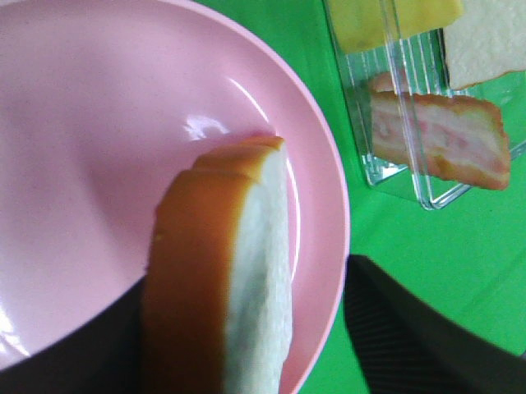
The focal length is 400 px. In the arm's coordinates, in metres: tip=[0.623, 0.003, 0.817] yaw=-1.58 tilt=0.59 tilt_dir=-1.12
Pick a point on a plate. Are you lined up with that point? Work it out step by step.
Plate: at (119, 89)
Where the gripper would land: (169, 228)
Error right in the image ≈ -0.022 m
Error up in the image ≈ 0.061 m
Image right, in the arm's axes = (cos(yaw), sin(yaw)) = (cos(-1.58), sin(-1.58)) = (-0.009, -1.000)
Image up, in the arm's axes = (-sin(yaw), cos(yaw)) = (1.000, -0.009)
Move = error right × image right + error up × image up = -0.022 × (-0.009, -1.000) + 0.061 × (1.000, -0.009) = (0.061, 0.021) m
New position = tip + move = (0.623, 0.003) + (0.061, 0.021) = (0.684, 0.024) m
Distance to move = √(0.061² + 0.021²) = 0.065 m
Lined up (within 0.02 m)? 0.065 ≥ 0.02, so no
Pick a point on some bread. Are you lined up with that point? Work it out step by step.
Bread: at (216, 315)
Where the gripper would land: (169, 228)
Error right in the image ≈ -0.032 m, ignoring height (the point only appears right of the landing spot because of the viewpoint)
Error up in the image ≈ 0.013 m, ignoring height (the point only appears below the landing spot because of the viewpoint)
Image right, in the arm's axes = (cos(yaw), sin(yaw)) = (cos(-1.58), sin(-1.58)) = (-0.009, -1.000)
Image up, in the arm's axes = (-sin(yaw), cos(yaw)) = (1.000, -0.009)
Move = error right × image right + error up × image up = -0.032 × (-0.009, -1.000) + 0.013 × (1.000, -0.009) = (0.013, 0.032) m
New position = tip + move = (0.623, 0.003) + (0.013, 0.032) = (0.636, 0.035) m
Distance to move = √(0.013² + 0.032²) = 0.035 m
Lined up (within 0.02 m)? 0.035 ≥ 0.02, so no
